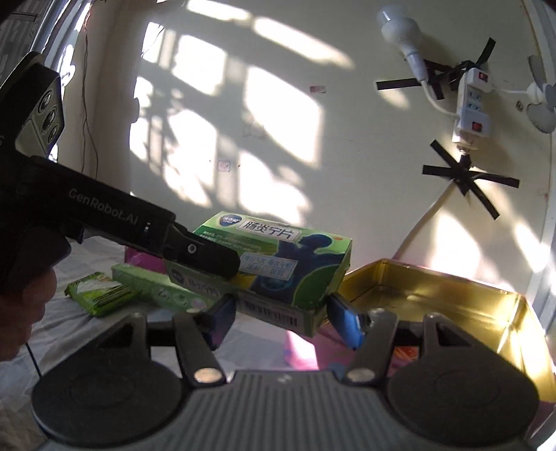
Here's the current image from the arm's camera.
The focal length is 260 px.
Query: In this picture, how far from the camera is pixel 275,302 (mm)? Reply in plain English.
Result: Looks like 134mm.
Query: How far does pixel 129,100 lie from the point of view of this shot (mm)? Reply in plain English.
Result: Estimated at 583mm.
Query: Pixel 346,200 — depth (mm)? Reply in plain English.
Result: It's roughly 487mm from the lens.
